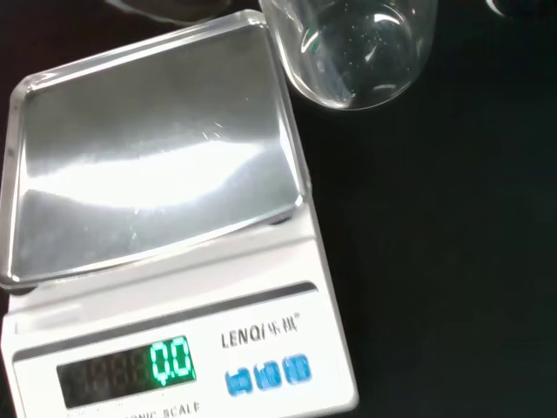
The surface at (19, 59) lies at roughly 16.8 inches from the camera.
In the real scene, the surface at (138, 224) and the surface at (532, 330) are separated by 9.0 inches, point to point.
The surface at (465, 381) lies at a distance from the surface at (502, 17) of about 9.3 inches.
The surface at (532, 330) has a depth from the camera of 11.6 inches.
